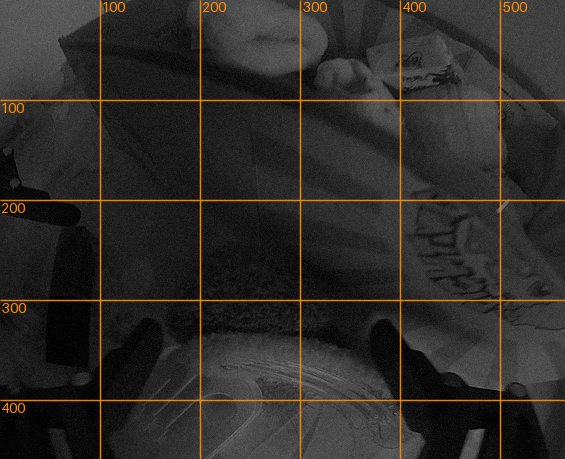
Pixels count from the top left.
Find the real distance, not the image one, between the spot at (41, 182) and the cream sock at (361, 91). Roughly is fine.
25 cm
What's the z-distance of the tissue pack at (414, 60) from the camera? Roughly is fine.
11 cm
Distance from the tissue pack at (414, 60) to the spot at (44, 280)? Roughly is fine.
26 cm
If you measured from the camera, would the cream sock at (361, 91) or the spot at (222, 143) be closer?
The spot at (222, 143)
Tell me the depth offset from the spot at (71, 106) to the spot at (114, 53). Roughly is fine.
-13 cm
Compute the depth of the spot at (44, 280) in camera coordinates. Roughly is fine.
13 cm
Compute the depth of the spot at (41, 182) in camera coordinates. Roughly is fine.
16 cm
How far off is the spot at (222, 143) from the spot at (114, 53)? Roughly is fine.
6 cm
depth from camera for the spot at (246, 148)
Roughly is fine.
8 cm
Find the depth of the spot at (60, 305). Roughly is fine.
11 cm
